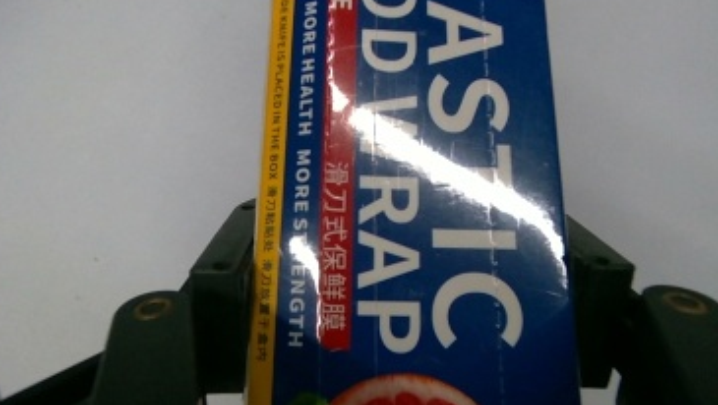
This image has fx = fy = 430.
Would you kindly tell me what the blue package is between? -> The two dark gripper fingers
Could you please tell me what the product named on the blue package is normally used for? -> It is normally used to cover or wrap food to keep it fresh.
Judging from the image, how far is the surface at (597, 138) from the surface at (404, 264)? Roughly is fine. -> 0.13 m
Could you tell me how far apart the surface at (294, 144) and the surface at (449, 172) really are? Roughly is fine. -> 0.02 m
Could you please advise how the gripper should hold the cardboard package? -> Grip it gently but firmly by its sides so the cardboard isn't crushed.
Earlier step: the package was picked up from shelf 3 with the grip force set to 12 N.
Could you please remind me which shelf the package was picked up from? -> Shelf 3
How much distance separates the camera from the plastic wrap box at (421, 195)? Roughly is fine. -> 0.06 m
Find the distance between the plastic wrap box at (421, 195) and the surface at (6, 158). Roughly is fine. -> 0.17 m
